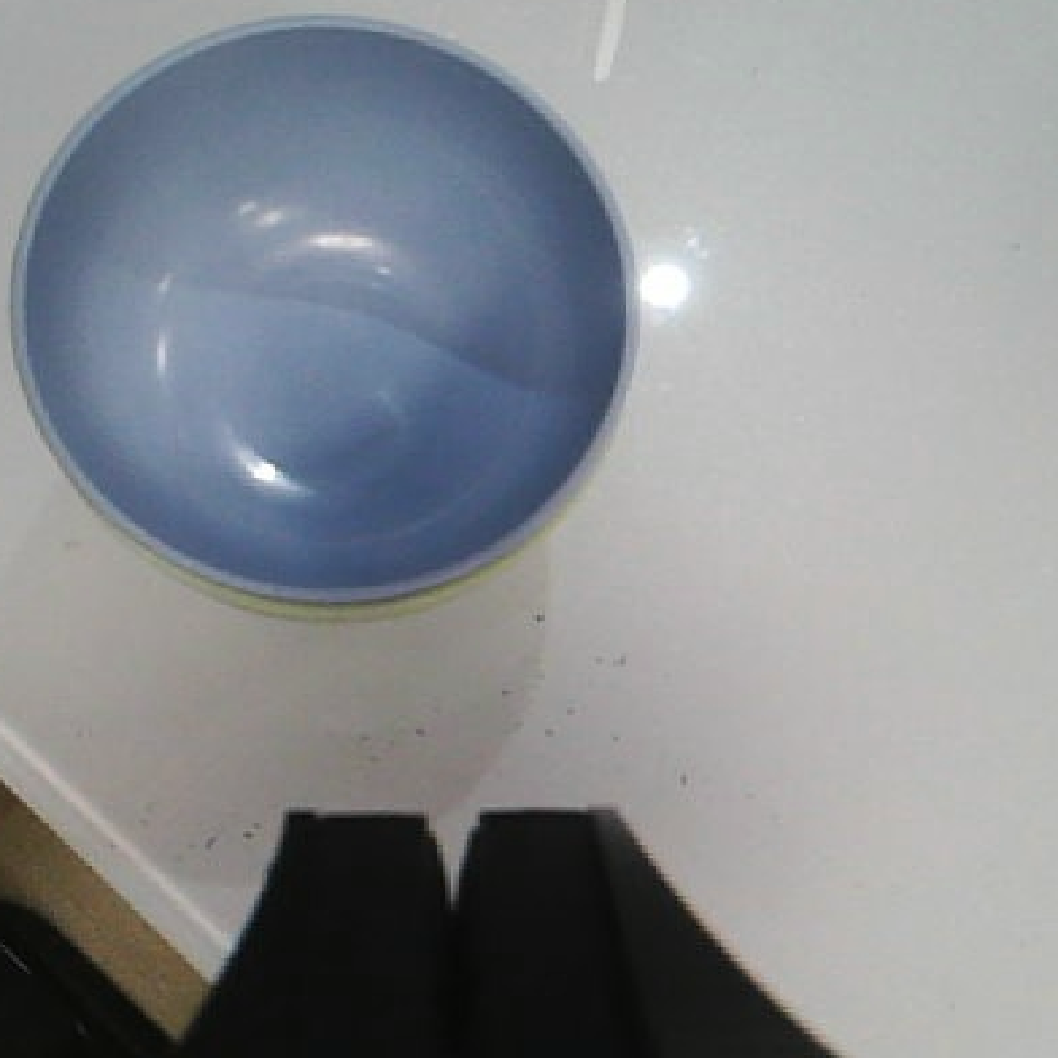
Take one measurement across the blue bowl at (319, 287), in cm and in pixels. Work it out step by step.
Actual size ≈ 13.3 cm
Edge pixels: (14, 311), (630, 311)
Apparent size = 630 − 14 = 616 px
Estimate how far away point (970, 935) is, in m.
0.316
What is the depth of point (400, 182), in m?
0.328
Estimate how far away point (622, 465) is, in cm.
35.4
